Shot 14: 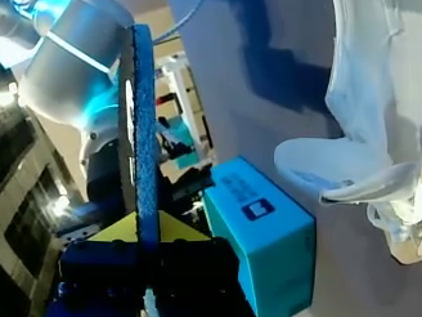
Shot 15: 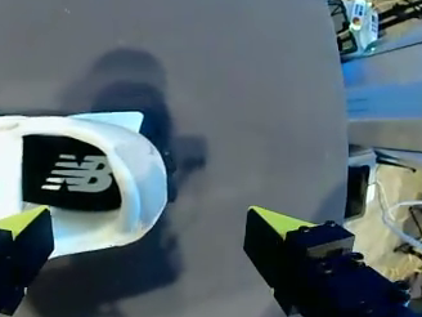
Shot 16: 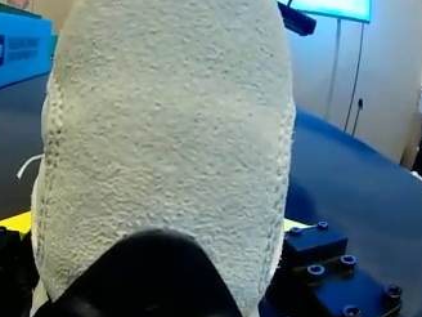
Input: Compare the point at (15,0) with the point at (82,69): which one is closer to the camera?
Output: the point at (82,69)
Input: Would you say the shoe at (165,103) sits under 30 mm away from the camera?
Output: no
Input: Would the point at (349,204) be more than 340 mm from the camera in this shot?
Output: no
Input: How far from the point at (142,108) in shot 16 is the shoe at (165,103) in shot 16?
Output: ~4 mm
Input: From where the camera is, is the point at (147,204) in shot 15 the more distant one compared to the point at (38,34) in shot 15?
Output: no
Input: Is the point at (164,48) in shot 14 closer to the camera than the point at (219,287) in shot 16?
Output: no
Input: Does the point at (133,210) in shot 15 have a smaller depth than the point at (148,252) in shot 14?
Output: no
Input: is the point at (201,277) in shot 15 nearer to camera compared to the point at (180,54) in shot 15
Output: no
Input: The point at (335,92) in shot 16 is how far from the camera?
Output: ~2205 mm
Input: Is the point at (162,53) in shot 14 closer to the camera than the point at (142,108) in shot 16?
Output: no
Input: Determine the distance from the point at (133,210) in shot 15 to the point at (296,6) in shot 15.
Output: ~282 mm
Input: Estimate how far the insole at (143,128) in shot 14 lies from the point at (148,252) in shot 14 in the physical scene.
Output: ~42 mm
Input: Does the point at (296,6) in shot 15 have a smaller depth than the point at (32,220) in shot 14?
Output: yes
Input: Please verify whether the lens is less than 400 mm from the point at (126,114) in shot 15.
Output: yes
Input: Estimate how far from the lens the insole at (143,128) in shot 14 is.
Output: ~85 mm
